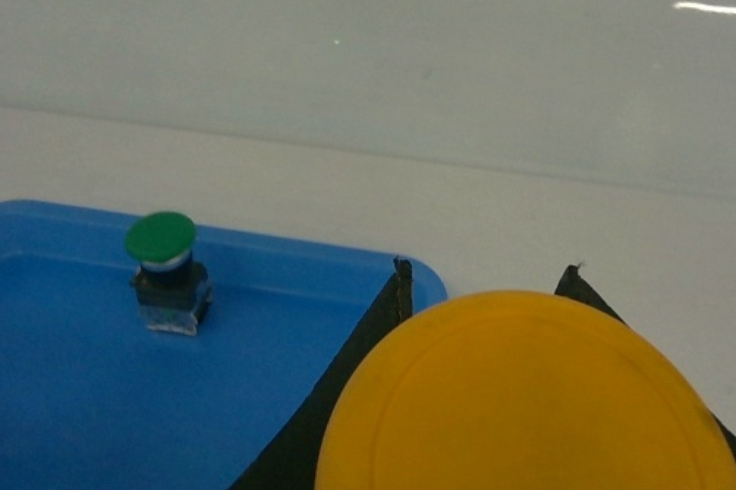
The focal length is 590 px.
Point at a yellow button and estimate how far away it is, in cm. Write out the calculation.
Pixel: (525, 407)
Edge pixels: (342, 396), (698, 396)
Size in the image = 698 − 342 = 356 px
True size ≈ 4.1 cm
Depth = focal length × true size ÷ size in the image = 590 × 4.1 ÷ 356 = 6.8 cm
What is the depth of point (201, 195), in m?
0.473
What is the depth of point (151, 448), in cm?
31.2
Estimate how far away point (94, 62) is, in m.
0.537
